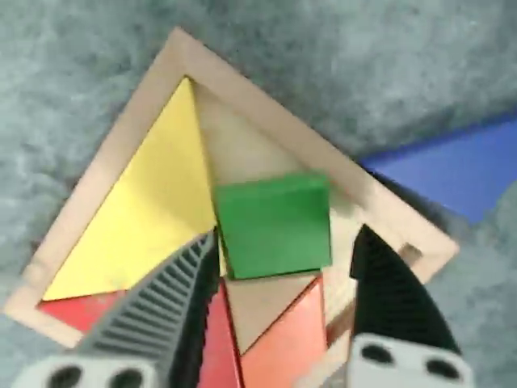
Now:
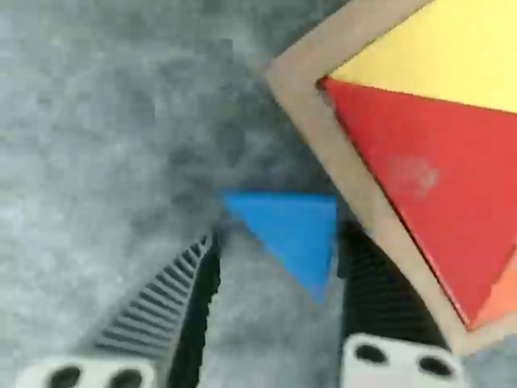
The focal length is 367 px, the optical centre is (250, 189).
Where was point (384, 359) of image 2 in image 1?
on the gripper
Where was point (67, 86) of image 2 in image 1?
out of view
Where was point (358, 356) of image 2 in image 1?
on the gripper
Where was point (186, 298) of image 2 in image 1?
on the gripper
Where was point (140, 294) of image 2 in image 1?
on the gripper
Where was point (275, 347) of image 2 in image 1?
out of view
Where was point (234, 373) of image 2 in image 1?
out of view
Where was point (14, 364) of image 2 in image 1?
out of view
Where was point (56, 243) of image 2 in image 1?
out of view
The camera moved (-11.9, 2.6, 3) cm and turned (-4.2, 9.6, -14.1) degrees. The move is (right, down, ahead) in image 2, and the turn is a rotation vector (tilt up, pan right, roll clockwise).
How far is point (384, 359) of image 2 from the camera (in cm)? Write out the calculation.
Same point in image 1: it moves with the camera, so can't triangulate
Depth by eye ≈ 7.2 cm
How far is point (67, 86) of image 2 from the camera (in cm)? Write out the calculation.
Same point in image 1: out of view, so can't triangulate
Depth by eye ≈ 9.9 cm
